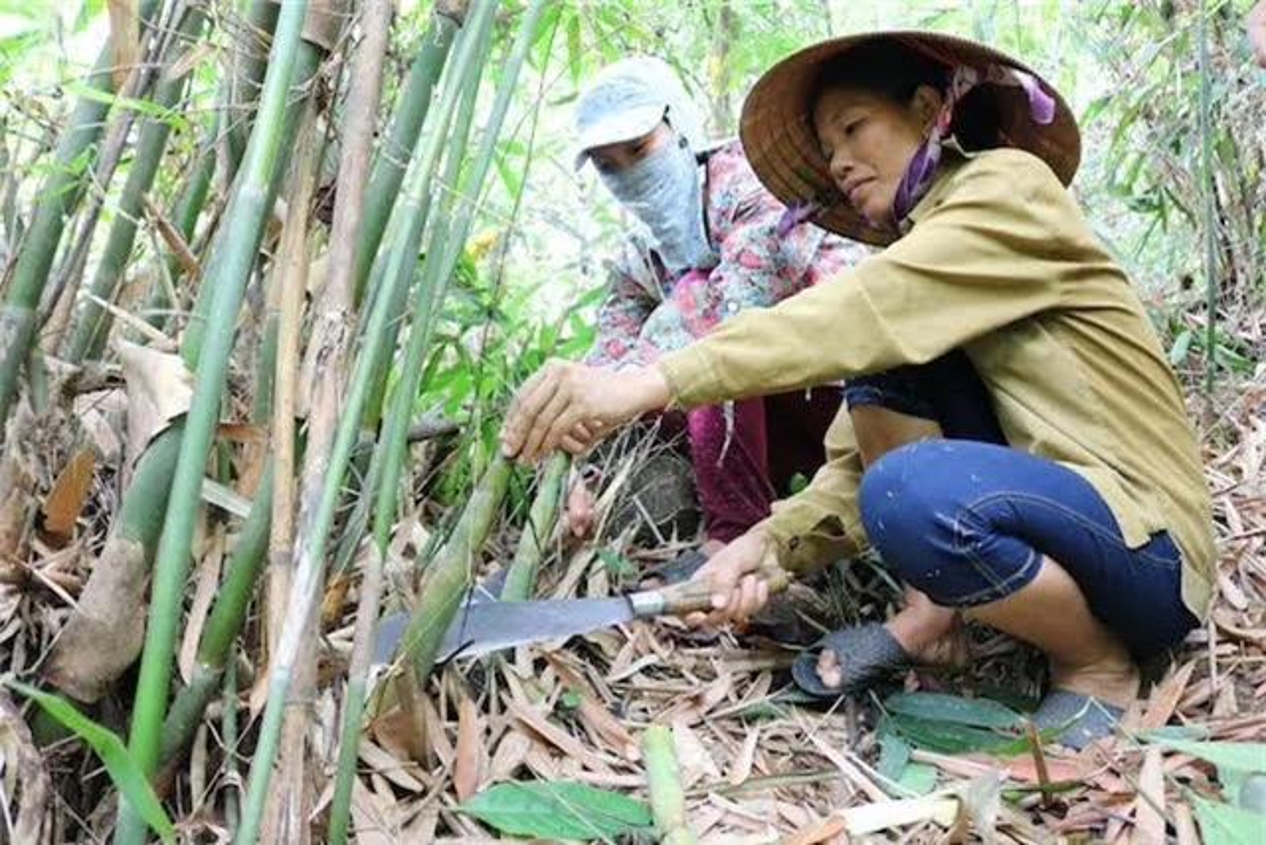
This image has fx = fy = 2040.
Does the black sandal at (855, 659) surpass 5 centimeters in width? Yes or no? Yes
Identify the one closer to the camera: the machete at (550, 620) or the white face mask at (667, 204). The machete
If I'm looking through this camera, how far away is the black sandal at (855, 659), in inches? 106.0 inches
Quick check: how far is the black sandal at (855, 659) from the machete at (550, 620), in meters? 0.451 meters
